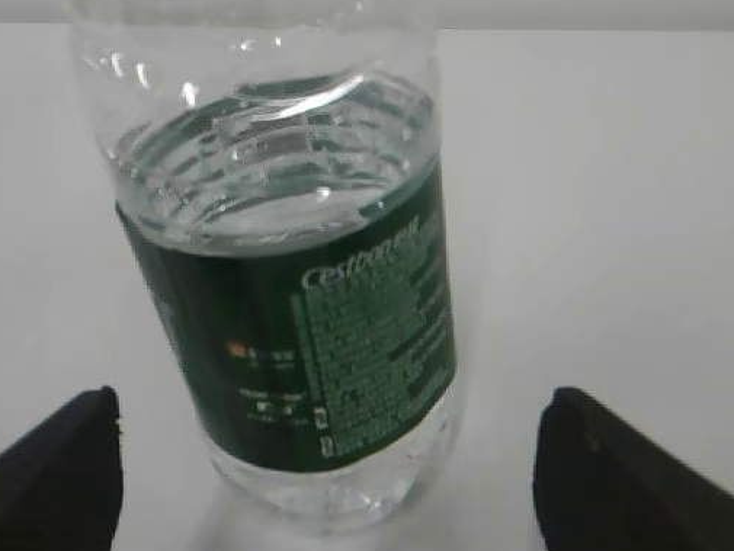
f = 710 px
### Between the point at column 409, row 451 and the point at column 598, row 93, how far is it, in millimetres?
217 millimetres

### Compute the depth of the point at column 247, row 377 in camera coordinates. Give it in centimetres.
12.6 centimetres

